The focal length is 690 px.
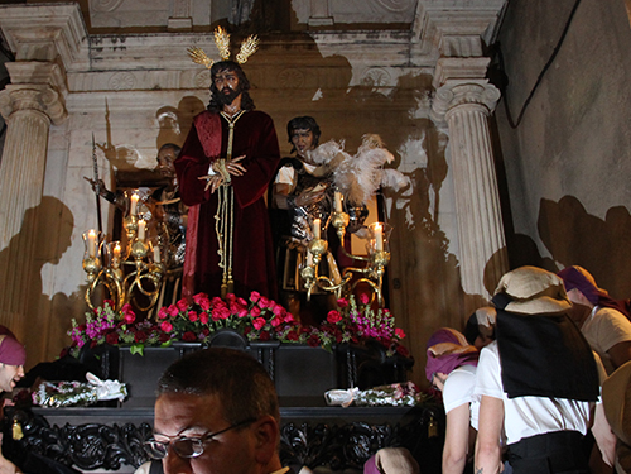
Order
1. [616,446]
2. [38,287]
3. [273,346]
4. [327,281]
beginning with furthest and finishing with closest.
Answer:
[38,287]
[327,281]
[273,346]
[616,446]

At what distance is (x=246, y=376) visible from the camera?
1768 millimetres

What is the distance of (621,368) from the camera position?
2.71 metres

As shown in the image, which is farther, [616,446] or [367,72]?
[367,72]

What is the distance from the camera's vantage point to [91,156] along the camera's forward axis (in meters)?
7.73

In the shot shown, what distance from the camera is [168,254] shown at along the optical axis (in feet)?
20.8

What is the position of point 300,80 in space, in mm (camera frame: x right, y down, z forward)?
(-178, -1840, 8171)

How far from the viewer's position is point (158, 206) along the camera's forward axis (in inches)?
257

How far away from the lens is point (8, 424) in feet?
13.9

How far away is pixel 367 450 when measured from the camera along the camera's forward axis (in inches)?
166

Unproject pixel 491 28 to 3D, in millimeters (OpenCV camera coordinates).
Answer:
(1986, -2366, 8069)

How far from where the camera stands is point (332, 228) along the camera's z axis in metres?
6.55

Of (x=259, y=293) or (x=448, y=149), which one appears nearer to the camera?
(x=259, y=293)

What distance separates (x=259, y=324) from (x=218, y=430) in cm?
302

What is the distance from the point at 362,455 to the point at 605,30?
14.2ft

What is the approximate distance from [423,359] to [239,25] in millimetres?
4621

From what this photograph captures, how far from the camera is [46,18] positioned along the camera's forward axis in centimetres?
773

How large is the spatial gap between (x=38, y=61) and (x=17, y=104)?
0.56 m

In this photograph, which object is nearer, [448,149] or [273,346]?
[273,346]

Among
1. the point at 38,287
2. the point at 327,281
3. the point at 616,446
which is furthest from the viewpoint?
the point at 38,287

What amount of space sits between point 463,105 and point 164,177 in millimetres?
3246

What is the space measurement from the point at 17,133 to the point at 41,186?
623 millimetres

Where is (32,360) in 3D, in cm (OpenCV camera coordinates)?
(-276, 121, 658)
